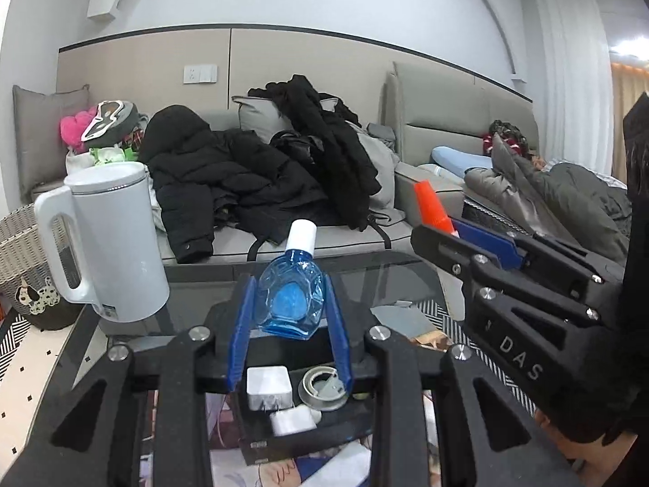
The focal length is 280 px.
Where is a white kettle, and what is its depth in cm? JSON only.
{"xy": [103, 203], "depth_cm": 28.8}
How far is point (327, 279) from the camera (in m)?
0.108
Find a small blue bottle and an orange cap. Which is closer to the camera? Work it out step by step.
Small blue bottle: at (290, 290), depth ≈ 10.4 cm
Orange cap: at (432, 213), depth ≈ 13.4 cm
Compare the depths: 10.4 < 13.4
Answer: small blue bottle
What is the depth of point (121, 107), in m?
1.024
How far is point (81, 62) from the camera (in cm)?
100.2
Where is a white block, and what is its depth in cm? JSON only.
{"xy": [268, 383], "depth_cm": 23.5}
